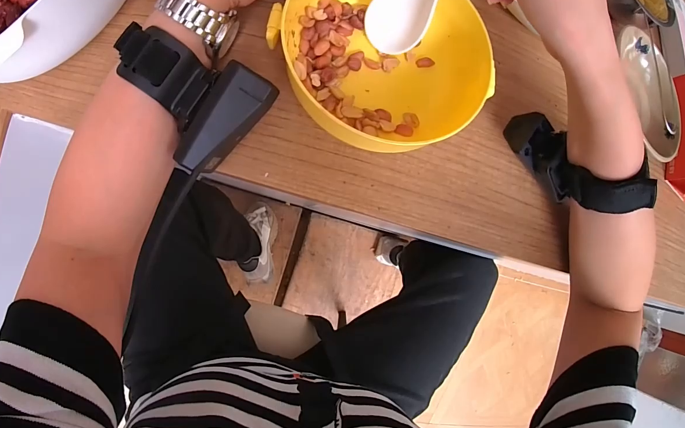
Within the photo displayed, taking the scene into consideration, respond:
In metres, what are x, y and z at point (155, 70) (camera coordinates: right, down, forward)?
(-0.097, -0.077, 0.161)

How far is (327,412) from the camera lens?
0.23 m

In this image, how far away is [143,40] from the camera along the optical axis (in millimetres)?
157

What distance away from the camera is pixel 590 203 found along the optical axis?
0.18m

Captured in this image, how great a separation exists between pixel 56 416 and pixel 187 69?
0.647ft

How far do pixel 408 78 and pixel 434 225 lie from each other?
0.10 meters

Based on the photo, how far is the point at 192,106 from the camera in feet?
0.60

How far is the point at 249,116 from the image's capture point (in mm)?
191

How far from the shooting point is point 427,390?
1.567ft

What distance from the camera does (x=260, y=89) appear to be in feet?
0.62

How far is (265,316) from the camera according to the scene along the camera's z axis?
53.6 cm

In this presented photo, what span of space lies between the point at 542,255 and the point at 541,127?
0.359ft

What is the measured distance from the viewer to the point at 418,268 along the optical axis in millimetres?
683

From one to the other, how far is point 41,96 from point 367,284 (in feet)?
2.99

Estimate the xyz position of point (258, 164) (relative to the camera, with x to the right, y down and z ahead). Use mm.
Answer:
(-55, -32, 228)

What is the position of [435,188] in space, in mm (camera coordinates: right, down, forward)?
(66, -16, 246)
